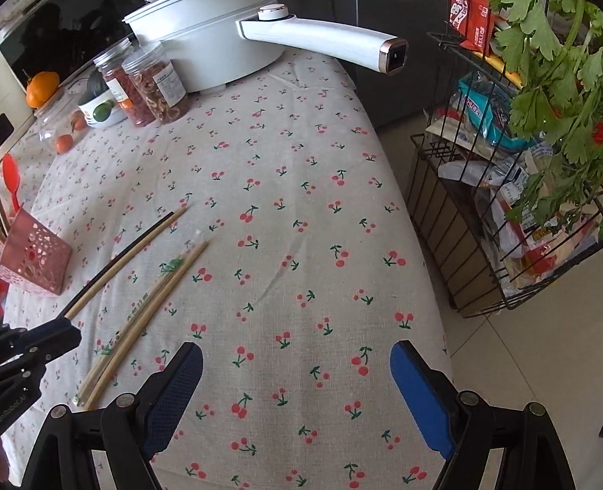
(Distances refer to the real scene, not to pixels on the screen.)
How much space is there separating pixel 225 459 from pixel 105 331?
15.7 cm

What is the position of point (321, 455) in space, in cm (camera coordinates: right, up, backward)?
(1.3, -12.8, -12.6)

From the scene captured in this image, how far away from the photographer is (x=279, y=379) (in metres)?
0.156

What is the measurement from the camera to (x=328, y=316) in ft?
0.569

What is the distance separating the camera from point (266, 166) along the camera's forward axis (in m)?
0.250

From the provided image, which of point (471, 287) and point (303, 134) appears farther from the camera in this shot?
point (471, 287)

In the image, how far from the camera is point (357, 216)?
20.7 centimetres

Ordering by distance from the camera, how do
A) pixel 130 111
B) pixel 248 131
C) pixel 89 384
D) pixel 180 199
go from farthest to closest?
pixel 130 111, pixel 248 131, pixel 180 199, pixel 89 384

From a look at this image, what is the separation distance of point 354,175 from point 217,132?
17.4cm

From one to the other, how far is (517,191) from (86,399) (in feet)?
1.539

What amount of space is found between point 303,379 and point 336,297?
0.059m

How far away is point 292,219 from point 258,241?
32 millimetres

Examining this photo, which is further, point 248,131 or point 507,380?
point 507,380

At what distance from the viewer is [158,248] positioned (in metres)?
0.222

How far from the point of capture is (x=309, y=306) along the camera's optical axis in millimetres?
179

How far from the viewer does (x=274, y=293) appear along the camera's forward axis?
18.8 cm

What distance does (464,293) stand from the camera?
0.368 meters

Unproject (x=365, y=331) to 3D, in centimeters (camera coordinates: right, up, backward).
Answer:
(4.2, -5.6, -16.4)

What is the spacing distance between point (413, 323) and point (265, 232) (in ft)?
0.430

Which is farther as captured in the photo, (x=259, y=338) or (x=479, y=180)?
(x=479, y=180)

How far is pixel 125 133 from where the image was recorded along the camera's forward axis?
33.4cm

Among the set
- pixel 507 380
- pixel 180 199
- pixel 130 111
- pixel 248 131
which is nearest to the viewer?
pixel 180 199

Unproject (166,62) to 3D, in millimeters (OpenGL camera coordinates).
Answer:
(-169, 240, -251)
